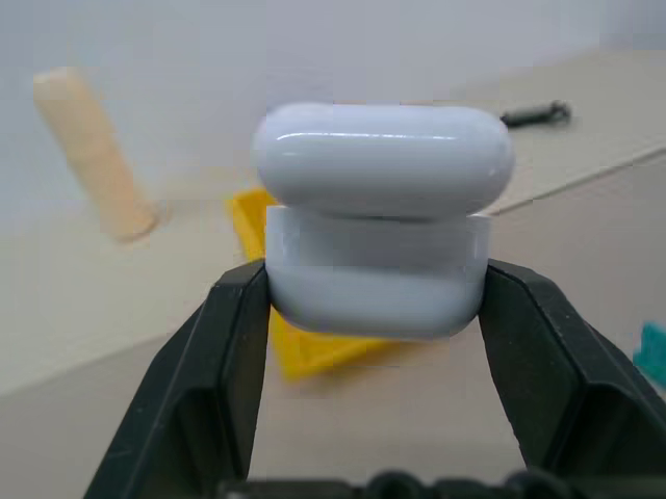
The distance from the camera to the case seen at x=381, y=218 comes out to 8.3 cm.
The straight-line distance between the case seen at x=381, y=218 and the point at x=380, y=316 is 2.1 cm.
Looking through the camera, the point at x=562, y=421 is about 6.3 cm away.
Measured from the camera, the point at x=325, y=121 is 7.2 cm away.
